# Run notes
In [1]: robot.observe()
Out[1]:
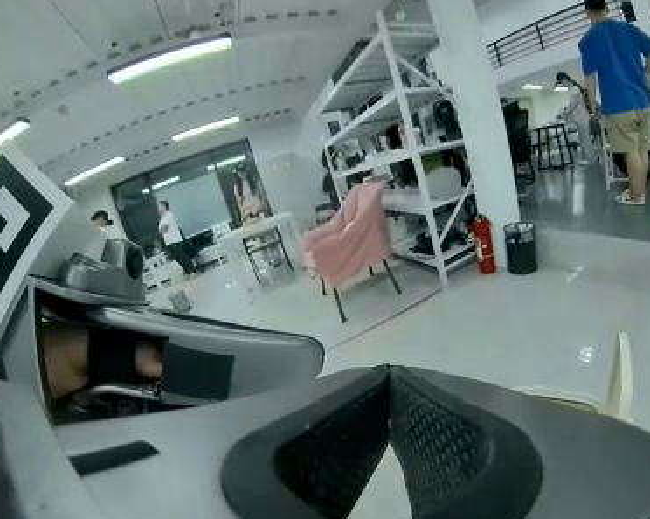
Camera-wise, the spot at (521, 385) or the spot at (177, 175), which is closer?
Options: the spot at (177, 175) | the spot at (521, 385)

the spot at (521, 385)

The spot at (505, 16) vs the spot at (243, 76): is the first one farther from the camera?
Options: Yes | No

Yes

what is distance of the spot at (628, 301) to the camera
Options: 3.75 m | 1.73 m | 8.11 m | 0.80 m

0.80 m

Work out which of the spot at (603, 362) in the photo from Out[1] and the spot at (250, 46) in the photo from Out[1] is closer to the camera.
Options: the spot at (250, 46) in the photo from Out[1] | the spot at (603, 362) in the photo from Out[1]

the spot at (603, 362) in the photo from Out[1]

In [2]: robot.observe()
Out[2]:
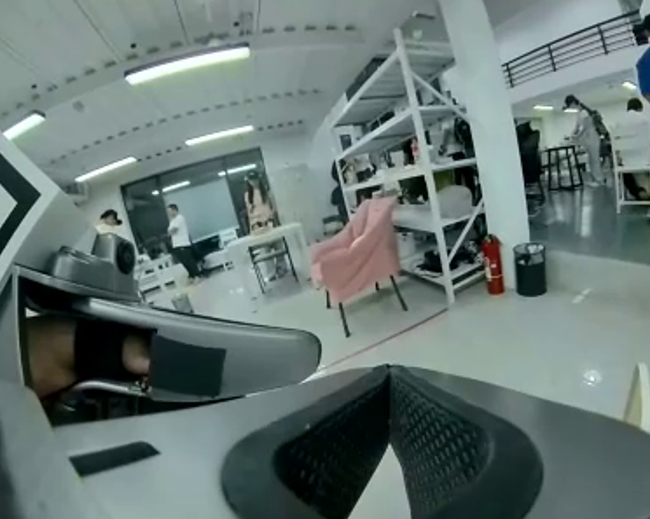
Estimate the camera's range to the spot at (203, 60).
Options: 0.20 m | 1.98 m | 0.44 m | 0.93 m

1.98 m

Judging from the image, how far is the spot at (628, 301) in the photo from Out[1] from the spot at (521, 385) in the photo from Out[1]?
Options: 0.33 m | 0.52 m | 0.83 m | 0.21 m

0.83 m

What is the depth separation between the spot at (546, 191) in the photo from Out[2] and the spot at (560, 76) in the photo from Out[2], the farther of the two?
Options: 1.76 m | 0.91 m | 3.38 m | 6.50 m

0.91 m

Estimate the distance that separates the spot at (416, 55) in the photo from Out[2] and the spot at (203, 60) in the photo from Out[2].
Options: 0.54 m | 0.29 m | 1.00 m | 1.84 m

1.84 m

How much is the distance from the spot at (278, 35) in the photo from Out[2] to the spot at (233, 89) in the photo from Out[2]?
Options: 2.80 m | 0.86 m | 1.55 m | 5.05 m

1.55 m

